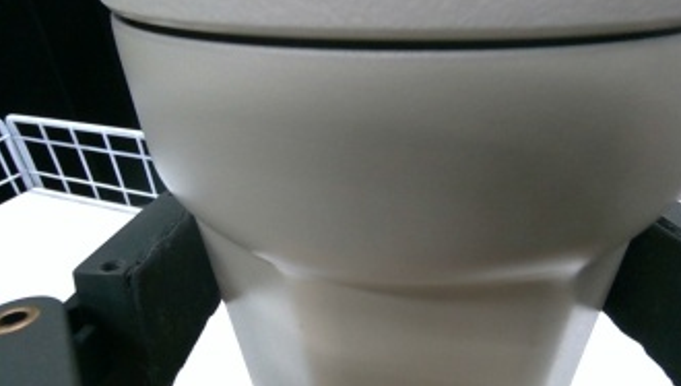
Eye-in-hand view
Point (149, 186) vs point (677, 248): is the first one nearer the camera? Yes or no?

No

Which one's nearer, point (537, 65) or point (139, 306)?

Point (537, 65)

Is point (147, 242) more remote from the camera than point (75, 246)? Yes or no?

No

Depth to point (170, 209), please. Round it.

8 cm

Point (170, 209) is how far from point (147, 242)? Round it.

1 cm

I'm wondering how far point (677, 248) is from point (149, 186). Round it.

28 cm

